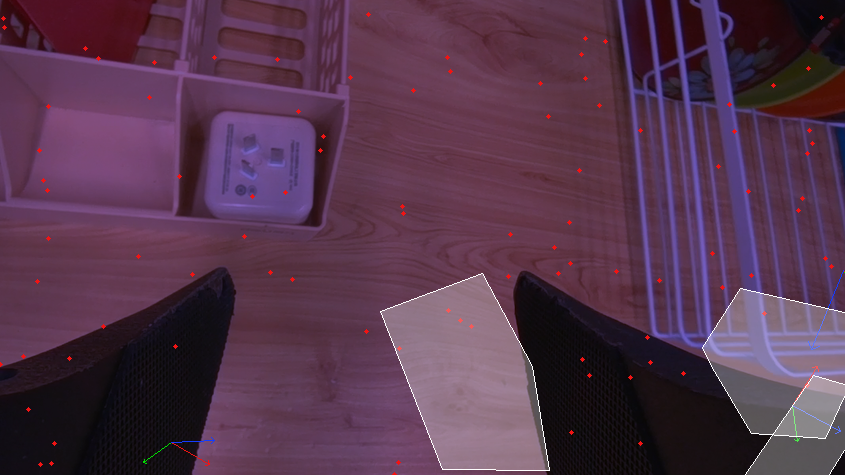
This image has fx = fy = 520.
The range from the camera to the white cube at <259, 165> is 27.4 centimeters.
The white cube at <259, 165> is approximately 5.6 centimeters in width.
